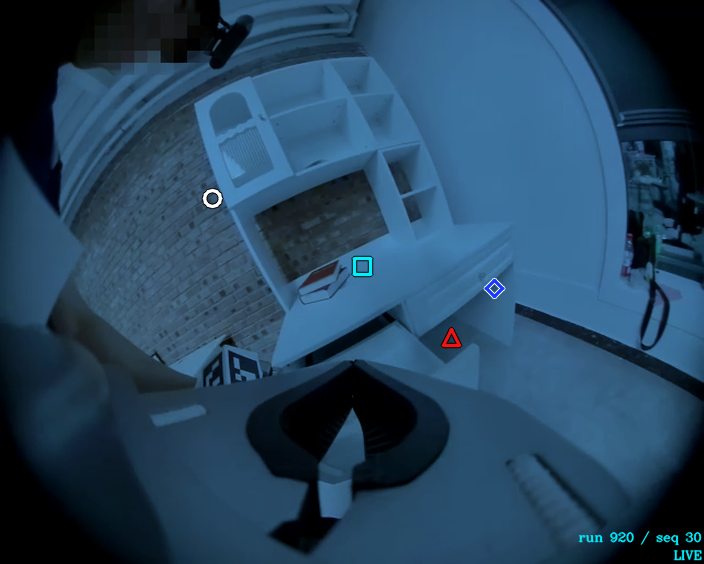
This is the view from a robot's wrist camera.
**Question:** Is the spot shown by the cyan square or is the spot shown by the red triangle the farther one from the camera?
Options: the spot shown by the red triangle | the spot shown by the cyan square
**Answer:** the spot shown by the red triangle

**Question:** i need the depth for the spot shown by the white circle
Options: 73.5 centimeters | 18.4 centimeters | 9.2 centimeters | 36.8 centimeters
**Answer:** 73.5 centimeters

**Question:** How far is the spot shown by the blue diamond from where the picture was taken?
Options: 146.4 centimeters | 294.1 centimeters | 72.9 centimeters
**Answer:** 72.9 centimeters

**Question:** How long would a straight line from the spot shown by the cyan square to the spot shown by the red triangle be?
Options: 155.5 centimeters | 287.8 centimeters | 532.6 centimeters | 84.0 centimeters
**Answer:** 84.0 centimeters

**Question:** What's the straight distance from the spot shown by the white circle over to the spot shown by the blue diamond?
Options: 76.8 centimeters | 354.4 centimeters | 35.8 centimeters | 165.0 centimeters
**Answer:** 165.0 centimeters

